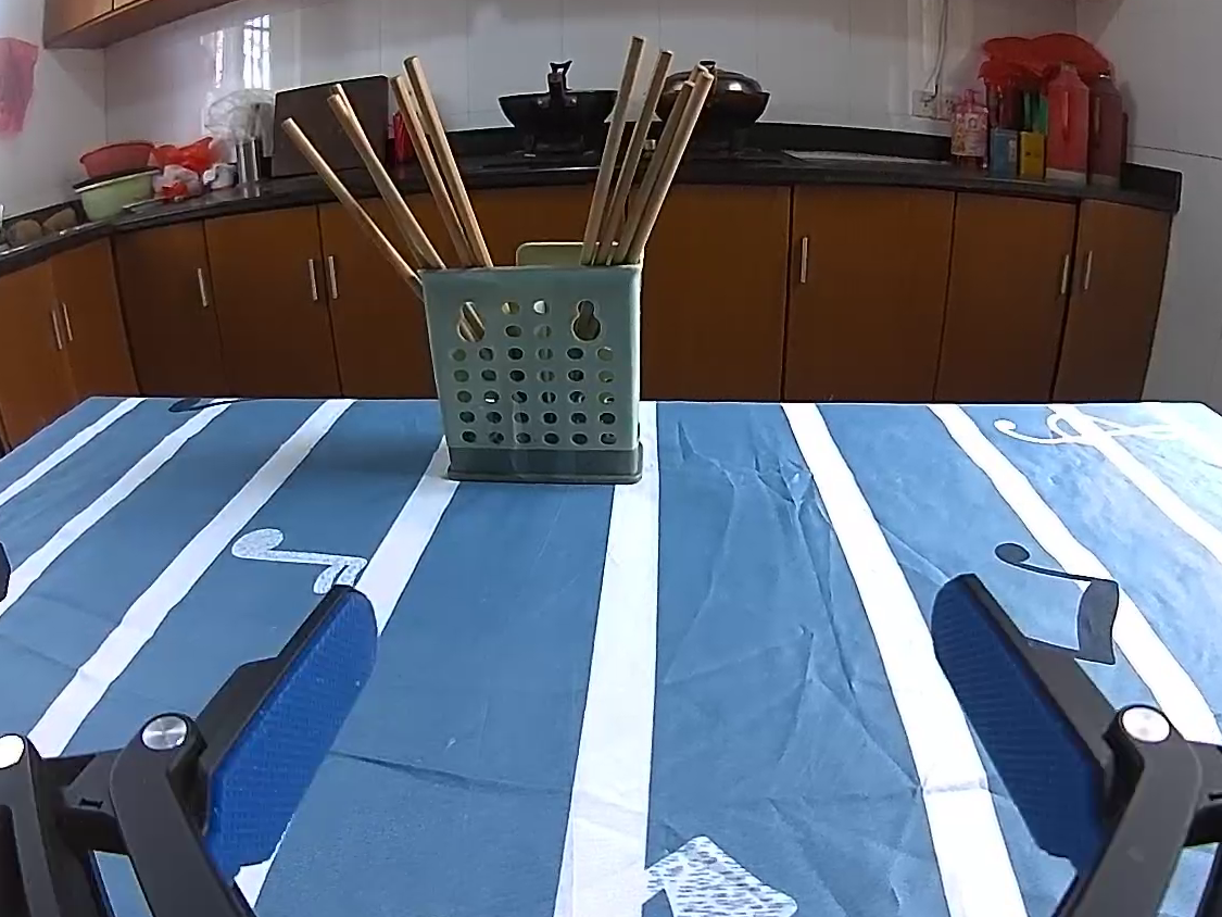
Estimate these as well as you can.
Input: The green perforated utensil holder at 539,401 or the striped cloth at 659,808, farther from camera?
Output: The green perforated utensil holder
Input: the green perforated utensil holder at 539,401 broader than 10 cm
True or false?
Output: True
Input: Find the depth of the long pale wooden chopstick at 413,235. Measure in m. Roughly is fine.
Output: 0.37 m
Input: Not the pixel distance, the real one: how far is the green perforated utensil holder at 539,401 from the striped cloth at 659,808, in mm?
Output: 263 mm
